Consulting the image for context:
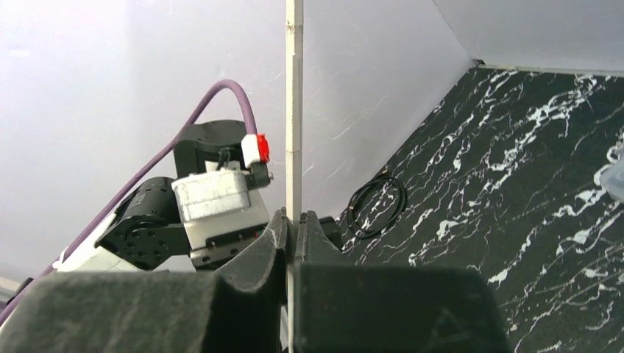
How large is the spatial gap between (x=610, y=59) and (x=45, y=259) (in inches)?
41.93

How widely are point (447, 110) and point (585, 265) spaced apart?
431 mm

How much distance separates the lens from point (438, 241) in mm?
545

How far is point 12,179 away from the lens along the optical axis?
22.14 inches

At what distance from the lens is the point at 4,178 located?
1.831ft

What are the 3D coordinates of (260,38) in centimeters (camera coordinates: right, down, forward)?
(-9.9, -26.9, 60.5)

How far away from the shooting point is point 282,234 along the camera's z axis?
110mm

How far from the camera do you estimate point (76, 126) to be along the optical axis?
0.56 meters

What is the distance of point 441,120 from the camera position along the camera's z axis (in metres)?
0.72

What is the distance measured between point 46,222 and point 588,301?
2.822ft

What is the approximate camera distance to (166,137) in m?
0.61

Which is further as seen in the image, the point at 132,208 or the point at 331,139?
the point at 331,139

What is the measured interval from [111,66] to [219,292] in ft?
2.11

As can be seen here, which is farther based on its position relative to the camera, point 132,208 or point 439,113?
point 439,113

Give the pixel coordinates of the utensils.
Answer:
(294, 109)

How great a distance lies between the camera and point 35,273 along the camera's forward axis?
0.63 metres

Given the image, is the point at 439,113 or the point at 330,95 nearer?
the point at 330,95

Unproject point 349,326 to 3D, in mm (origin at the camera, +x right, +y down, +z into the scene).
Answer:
(3, 14, 30)
